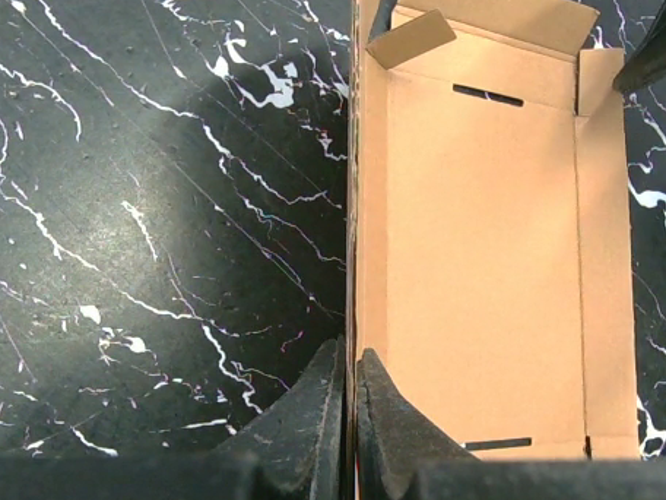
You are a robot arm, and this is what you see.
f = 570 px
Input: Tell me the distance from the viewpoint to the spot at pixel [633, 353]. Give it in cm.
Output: Approximately 32.3 cm
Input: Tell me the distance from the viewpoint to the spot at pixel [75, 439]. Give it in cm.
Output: Approximately 22.5 cm
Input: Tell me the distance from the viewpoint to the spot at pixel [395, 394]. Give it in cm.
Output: Approximately 10.6 cm
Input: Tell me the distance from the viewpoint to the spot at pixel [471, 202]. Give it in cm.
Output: Approximately 30.9 cm
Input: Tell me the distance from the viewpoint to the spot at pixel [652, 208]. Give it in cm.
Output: Approximately 37.3 cm
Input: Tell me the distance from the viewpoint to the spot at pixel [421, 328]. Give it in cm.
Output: Approximately 28.6 cm
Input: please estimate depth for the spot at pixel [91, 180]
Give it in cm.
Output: Approximately 24.3 cm
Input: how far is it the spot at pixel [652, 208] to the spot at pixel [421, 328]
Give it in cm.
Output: Approximately 20.1 cm
